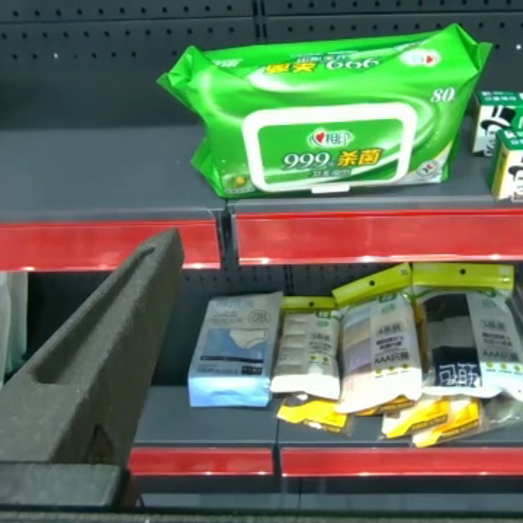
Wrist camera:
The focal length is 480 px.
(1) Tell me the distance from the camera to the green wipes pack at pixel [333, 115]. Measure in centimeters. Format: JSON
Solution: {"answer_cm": 29.7}
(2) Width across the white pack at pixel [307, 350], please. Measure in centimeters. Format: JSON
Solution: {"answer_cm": 8.8}
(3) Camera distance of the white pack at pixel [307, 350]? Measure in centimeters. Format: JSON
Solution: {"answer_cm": 71.6}
